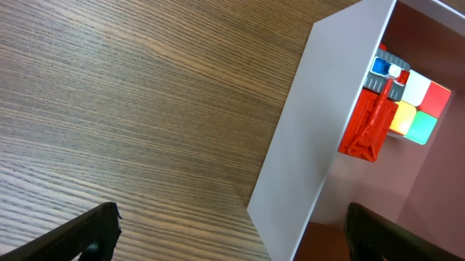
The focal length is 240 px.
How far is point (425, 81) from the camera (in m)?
0.19
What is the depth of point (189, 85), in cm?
20.6
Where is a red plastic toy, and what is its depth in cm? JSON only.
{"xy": [375, 109], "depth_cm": 16.2}
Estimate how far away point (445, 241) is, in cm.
22.9
